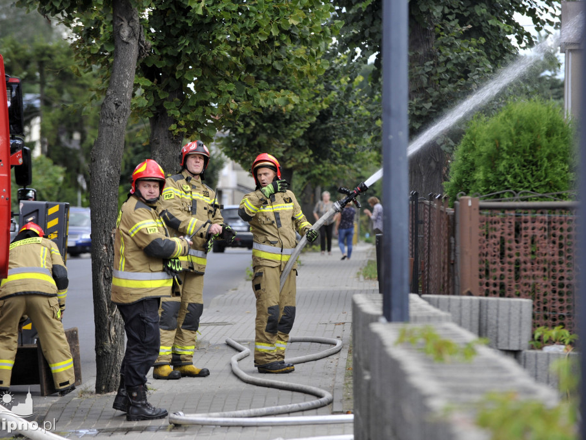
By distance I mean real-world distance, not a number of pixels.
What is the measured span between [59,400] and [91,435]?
236 centimetres

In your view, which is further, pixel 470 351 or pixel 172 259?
pixel 172 259

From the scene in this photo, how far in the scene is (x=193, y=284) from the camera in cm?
1500

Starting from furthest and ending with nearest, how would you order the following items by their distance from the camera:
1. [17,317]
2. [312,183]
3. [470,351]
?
[312,183] → [17,317] → [470,351]

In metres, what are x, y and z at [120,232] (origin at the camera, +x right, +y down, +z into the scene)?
(-1.29, 0.09, 11.76)

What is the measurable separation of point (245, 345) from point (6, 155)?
6778 mm

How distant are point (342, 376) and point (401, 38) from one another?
7089mm

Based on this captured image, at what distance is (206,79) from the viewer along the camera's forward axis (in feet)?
58.8

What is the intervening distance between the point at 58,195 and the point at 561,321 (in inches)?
2723

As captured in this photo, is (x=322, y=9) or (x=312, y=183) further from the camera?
(x=312, y=183)

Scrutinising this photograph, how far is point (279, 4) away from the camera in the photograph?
17.5 m

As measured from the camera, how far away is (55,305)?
1397cm

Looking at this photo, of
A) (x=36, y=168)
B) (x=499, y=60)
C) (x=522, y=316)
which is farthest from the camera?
(x=36, y=168)

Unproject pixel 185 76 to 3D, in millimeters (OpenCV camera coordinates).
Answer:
(-1188, -1584, 17445)

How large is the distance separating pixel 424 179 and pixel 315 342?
6040 millimetres

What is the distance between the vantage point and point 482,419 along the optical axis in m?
3.72

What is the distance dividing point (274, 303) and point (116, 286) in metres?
3.23

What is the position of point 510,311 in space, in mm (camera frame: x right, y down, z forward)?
(1208, 505, 8767)

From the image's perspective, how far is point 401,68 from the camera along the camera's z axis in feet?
23.3

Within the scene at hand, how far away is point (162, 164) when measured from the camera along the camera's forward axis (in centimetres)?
1810

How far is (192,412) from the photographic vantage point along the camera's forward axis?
1209 centimetres

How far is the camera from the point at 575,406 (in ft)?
14.8

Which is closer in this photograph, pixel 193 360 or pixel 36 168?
pixel 193 360
